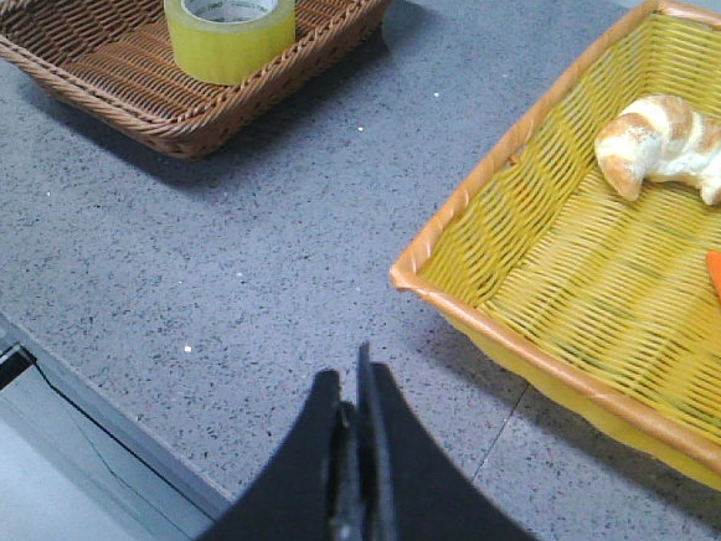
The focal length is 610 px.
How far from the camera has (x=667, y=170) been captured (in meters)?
0.441

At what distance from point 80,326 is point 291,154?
0.669 feet

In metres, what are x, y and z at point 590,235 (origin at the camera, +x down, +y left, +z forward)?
(-0.024, -0.156, 0.423)

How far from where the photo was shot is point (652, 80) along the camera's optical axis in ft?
1.703

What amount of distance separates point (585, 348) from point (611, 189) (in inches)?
5.76

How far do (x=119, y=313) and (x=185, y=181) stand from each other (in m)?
0.124

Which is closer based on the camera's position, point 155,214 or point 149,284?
point 149,284

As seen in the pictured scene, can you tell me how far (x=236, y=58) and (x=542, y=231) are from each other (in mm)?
279

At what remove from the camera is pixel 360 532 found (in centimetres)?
10.0

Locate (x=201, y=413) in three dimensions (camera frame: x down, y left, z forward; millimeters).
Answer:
(80, 88, 342)

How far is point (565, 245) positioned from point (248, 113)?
10.02 inches

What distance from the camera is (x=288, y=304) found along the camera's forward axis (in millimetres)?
391

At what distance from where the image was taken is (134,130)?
405 mm

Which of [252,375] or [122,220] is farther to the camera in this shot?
[122,220]

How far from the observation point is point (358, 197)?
1.493ft

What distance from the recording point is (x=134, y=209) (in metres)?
0.439

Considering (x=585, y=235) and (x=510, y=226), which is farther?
(x=585, y=235)

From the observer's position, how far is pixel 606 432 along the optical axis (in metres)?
0.323

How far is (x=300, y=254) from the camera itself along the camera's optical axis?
16.43 inches

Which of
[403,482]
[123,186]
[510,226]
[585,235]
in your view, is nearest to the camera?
[403,482]

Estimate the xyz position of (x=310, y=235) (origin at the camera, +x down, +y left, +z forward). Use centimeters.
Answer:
(-2.5, 3.5, 42.9)

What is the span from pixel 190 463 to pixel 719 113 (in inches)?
19.10

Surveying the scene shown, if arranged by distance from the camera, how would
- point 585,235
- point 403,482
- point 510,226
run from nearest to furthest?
point 403,482, point 510,226, point 585,235
